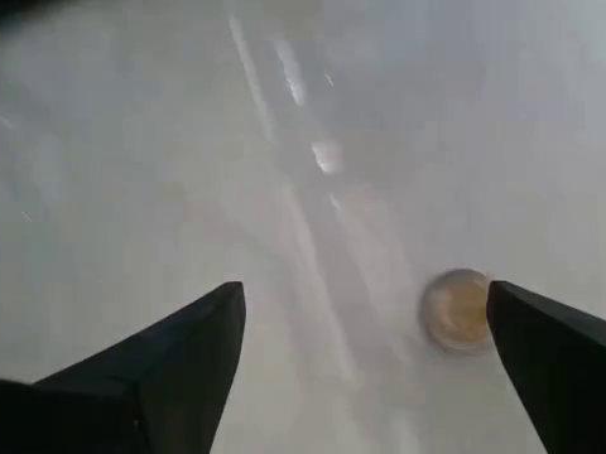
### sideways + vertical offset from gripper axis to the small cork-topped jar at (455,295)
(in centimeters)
6.3 cm right and 6.6 cm down

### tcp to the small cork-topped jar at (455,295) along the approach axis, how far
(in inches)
About 4.6 in

